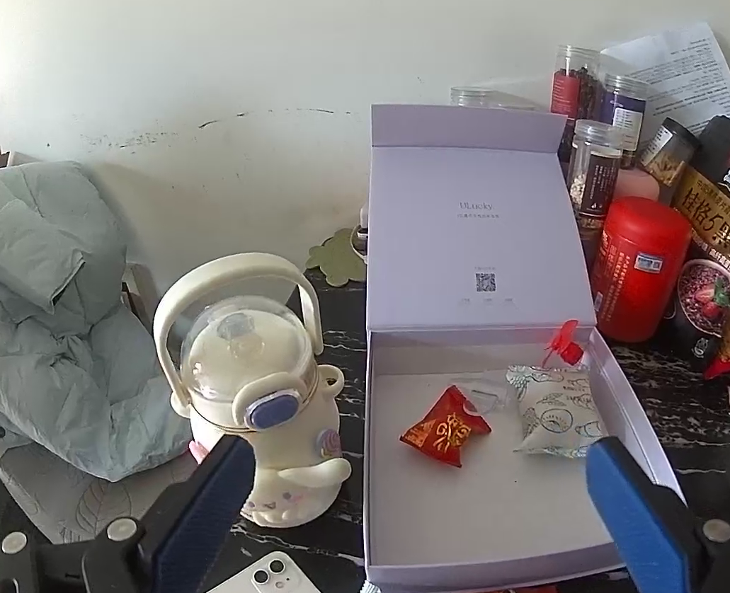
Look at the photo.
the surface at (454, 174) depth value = 46.2 cm
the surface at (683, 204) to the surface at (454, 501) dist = 45.9 cm
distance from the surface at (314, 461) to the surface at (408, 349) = 18.3 cm
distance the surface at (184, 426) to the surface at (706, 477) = 72.3 cm
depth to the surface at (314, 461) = 24.2 cm
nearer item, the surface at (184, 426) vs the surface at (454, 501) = The surface at (454, 501)
